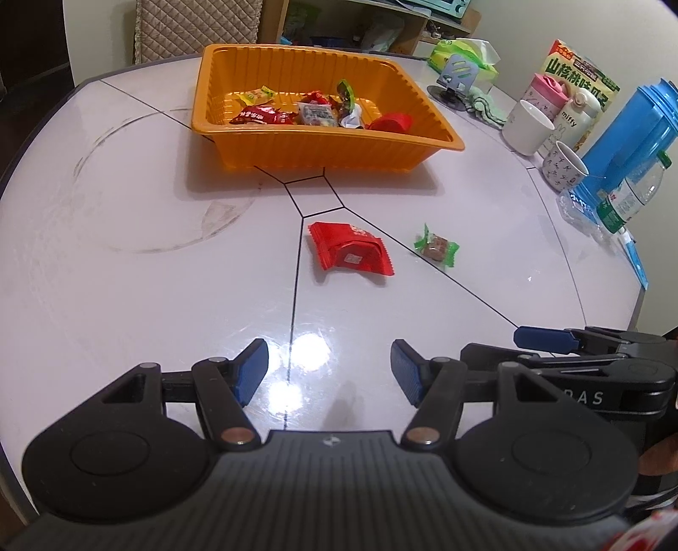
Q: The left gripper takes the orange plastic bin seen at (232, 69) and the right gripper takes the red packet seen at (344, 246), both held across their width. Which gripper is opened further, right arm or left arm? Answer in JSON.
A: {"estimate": "left arm"}
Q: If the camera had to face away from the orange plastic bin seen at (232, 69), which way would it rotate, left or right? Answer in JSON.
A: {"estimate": "right"}
